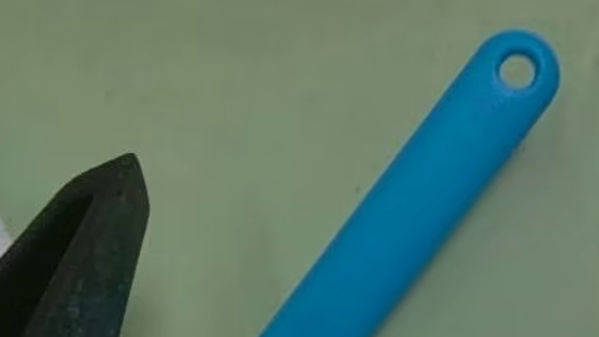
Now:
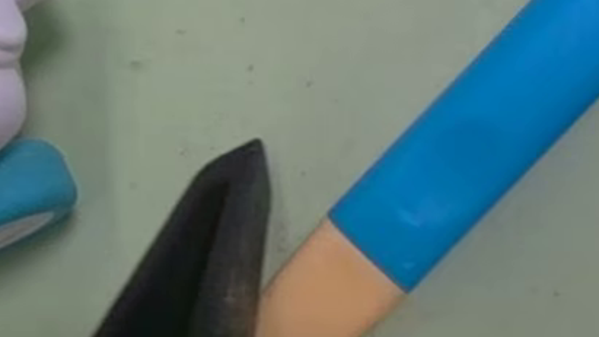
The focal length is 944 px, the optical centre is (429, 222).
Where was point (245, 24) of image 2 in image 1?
[162, 259]
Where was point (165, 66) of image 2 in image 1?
hidden
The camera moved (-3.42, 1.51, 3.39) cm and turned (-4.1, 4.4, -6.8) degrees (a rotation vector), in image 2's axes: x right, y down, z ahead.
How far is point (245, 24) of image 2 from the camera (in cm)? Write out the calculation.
Same point in image 1: (162, 259)
Lens distortion: small
Corrected for the turn = (162, 259) rotated by (4.1, -4.4, 6.8) degrees = (83, 155)
Disparity in x = 83 − 245 = -162 px
Pixels from centre = 83 − 429 = -346 px
Depth = (focal length × move right − pixels from centre × move ahead) ÷ disparity = (944 × (-3.42) − (-346) × 3.39) ÷ (-162) = (-3228.48 − (-1172.94)) ÷ (-162) = -2055.54 ÷ (-162) = 12.7 cm
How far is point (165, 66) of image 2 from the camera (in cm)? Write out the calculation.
Same point in image 1: hidden, so can't triangulate
Depth ≈ 12.6 cm
